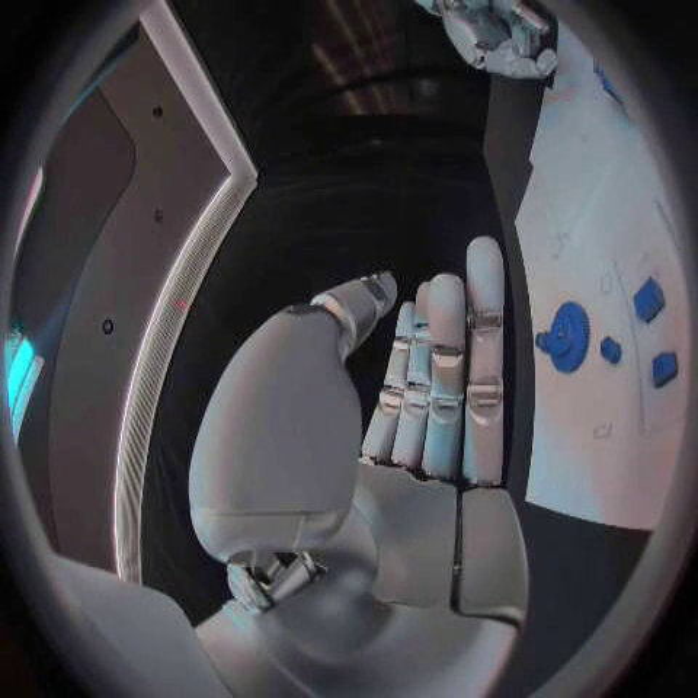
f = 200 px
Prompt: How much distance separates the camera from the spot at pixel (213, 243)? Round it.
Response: Approximately 1.5 m

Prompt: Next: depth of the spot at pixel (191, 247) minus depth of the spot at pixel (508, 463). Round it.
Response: Approximately 1.2 m

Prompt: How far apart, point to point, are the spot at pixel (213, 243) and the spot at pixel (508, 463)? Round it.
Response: Approximately 2.2 m

